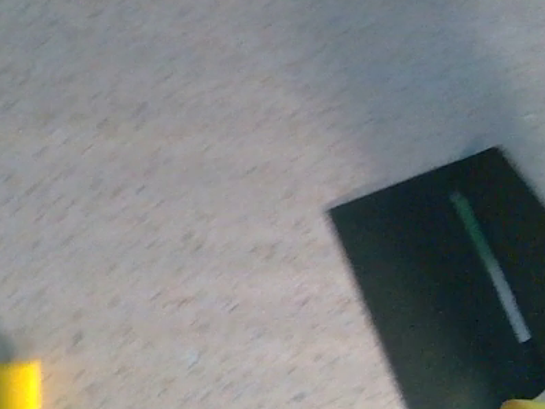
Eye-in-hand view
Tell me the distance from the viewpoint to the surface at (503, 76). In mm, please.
about 465 mm
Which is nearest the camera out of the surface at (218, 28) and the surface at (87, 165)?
the surface at (87, 165)
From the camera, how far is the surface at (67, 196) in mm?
about 293 mm
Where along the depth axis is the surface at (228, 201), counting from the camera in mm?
about 333 mm
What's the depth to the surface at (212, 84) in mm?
about 350 mm
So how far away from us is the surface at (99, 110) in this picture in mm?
about 313 mm
